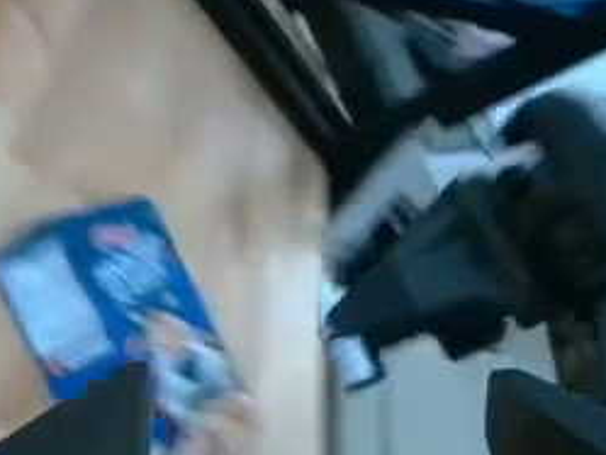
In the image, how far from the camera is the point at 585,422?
3.47 inches

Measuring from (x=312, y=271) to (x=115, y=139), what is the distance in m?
0.215

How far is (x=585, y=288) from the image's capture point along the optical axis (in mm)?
306

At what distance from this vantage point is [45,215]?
0.357 meters

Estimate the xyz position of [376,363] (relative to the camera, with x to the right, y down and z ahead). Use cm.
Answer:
(2.9, 5.5, 31.6)

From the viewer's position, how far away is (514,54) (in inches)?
26.01

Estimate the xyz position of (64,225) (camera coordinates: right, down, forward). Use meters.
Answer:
(-0.095, -0.001, 0.307)

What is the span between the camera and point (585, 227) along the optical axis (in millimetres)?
283

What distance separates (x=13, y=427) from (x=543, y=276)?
0.209 meters

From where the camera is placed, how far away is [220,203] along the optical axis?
51.6 centimetres

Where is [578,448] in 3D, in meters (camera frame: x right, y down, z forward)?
(0.029, 0.023, 0.083)

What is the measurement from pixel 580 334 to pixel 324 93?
1.494 feet

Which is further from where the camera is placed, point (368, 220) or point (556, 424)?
point (368, 220)

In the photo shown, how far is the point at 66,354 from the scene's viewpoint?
30.9cm

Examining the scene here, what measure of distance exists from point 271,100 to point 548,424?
0.605 meters

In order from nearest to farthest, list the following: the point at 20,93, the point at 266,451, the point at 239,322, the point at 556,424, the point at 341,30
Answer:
the point at 556,424 → the point at 20,93 → the point at 266,451 → the point at 239,322 → the point at 341,30

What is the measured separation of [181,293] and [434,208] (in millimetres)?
118

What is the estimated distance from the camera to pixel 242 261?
1.672ft

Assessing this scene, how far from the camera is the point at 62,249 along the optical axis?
0.300 m

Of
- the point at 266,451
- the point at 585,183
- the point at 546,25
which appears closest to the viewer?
the point at 585,183

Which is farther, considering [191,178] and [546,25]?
[546,25]

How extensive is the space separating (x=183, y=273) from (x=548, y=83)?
423 millimetres

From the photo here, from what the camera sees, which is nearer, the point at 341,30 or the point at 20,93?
the point at 20,93
